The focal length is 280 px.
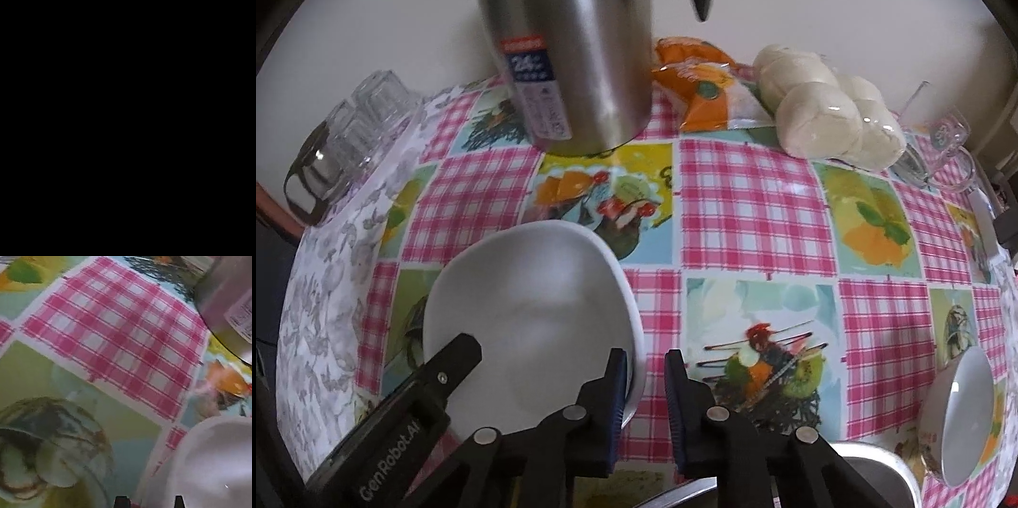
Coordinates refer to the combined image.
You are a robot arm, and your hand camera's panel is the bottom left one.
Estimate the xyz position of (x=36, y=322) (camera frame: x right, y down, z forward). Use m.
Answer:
(-0.061, -0.043, 0.183)

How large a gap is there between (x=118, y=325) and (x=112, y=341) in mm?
16

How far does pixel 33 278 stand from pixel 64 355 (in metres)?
0.077

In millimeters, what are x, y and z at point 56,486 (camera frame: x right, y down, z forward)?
(-38, 55, 139)

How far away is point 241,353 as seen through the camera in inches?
9.52

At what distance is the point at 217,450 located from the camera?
13.3 centimetres

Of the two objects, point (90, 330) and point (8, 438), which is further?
point (90, 330)

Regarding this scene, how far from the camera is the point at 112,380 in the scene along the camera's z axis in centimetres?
18.2

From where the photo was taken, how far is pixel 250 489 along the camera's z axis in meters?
0.146

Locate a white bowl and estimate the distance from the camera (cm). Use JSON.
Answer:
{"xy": [245, 484], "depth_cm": 14.6}

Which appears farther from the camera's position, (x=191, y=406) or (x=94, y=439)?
(x=191, y=406)

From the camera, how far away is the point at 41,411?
0.512 ft

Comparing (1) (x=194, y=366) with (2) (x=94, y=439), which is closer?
(2) (x=94, y=439)

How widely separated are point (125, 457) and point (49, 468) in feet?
0.149

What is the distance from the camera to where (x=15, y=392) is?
156 millimetres

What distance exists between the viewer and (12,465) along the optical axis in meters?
0.136

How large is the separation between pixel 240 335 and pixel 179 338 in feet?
0.188

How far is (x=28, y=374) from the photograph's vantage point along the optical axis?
164mm
